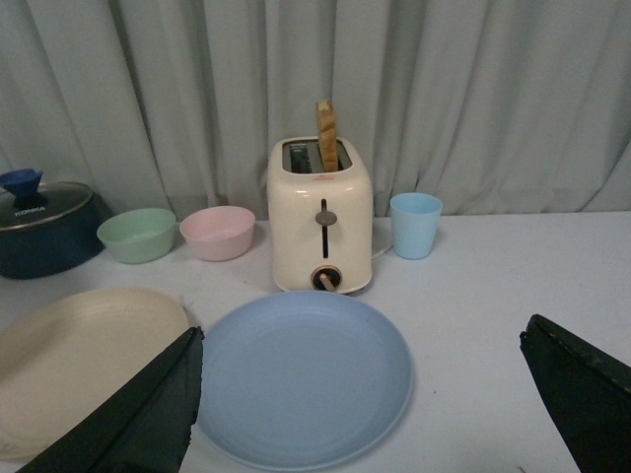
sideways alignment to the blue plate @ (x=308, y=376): left by 1.7 cm
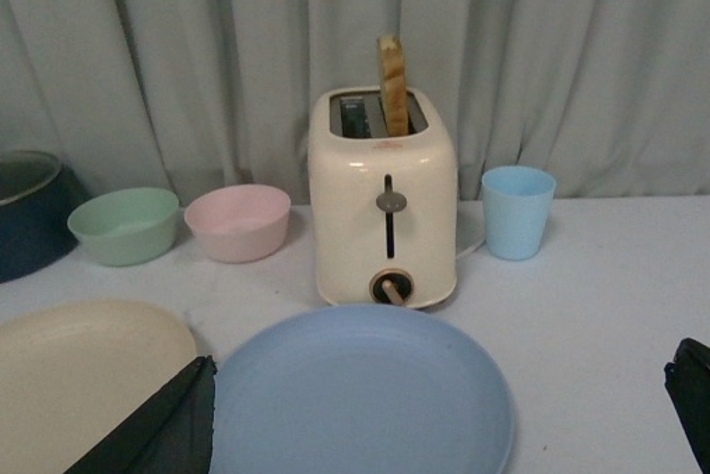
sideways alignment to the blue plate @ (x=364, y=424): left by 1.7 cm
